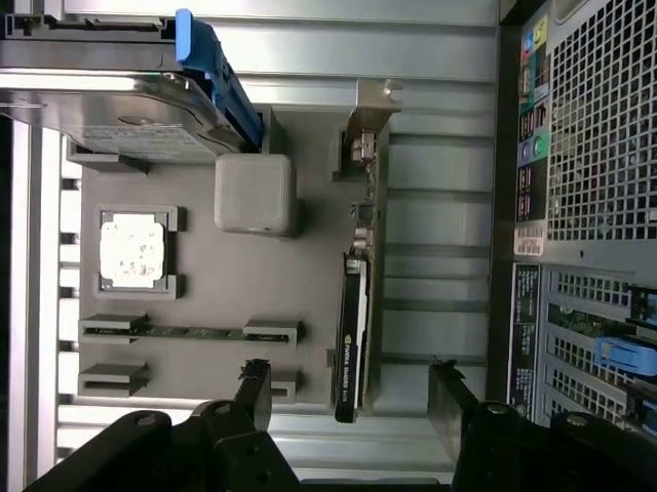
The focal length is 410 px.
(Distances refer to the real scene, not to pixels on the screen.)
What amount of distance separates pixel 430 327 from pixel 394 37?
0.687 feet

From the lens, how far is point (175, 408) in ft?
0.977

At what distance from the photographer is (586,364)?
0.225 m

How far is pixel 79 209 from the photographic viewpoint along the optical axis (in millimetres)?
293

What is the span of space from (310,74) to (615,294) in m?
0.234

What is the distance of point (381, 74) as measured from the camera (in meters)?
0.287

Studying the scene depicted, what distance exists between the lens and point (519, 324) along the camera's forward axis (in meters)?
0.274

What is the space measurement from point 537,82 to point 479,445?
0.785ft

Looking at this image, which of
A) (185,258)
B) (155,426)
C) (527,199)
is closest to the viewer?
(155,426)

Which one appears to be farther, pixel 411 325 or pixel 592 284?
pixel 411 325

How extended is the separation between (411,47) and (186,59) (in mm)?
208

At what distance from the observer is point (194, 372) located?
0.290 m

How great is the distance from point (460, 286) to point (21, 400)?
1.099 ft

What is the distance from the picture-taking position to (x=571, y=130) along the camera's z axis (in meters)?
0.212

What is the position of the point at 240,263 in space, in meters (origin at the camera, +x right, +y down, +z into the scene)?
(-0.061, 0.009, 0.286)

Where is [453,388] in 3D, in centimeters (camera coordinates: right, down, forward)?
(3.8, 4.2, 12.2)

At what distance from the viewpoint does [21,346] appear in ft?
0.972

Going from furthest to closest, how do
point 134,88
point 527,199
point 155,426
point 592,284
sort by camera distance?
point 527,199 > point 592,284 > point 134,88 > point 155,426

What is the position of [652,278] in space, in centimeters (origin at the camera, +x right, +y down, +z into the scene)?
(12.6, 1.1, 15.5)

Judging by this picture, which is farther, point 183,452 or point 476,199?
point 476,199

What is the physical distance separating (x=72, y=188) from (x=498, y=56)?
31.9cm

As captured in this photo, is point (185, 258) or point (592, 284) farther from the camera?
point (185, 258)

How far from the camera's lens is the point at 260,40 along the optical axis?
28.8 centimetres
